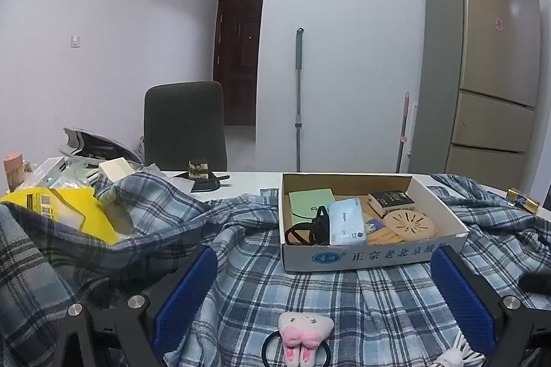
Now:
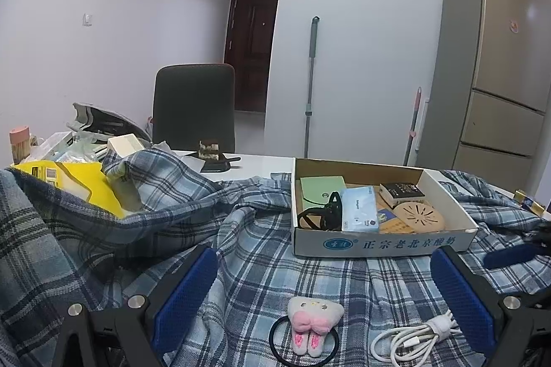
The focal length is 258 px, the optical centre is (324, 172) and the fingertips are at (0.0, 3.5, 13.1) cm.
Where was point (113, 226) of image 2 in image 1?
[105, 252]
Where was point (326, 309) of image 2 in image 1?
[315, 323]
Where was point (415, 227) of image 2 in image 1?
[405, 236]
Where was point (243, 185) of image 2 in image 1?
[232, 203]
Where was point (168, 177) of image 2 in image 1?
[158, 199]
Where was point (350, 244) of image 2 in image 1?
[338, 257]
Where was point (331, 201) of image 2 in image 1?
[318, 216]
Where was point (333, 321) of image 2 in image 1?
[323, 335]
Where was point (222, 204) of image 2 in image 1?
[211, 224]
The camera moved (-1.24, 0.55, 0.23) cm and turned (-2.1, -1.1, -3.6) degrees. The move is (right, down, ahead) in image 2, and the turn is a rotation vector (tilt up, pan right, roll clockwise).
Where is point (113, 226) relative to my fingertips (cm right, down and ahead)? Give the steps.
Same point in image 1: (105, 252)
Lens distortion: too large to triangulate
Depth by eye ≈ 13.0 cm
Right of the camera ≈ -14.4 cm
Down from the camera ≈ 3.7 cm
Offset = (right, down, depth) − fingertips = (-14.4, 3.7, 13.0) − (0.0, 3.5, 13.1) = (-14.4, 0.2, -0.1) cm
Between the fingers? no
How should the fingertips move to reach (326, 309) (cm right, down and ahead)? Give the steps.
Same point in image 1: (315, 323)
Lens distortion: too large to triangulate
Depth by eye ≈ 18.4 cm
Right of the camera ≈ 0.2 cm
Down from the camera ≈ 10.9 cm
Offset = (right, down, depth) − fingertips = (0.2, 10.9, 18.4) − (0.0, 3.5, 13.1) = (0.2, 7.4, 5.3) cm
Between the fingers? no
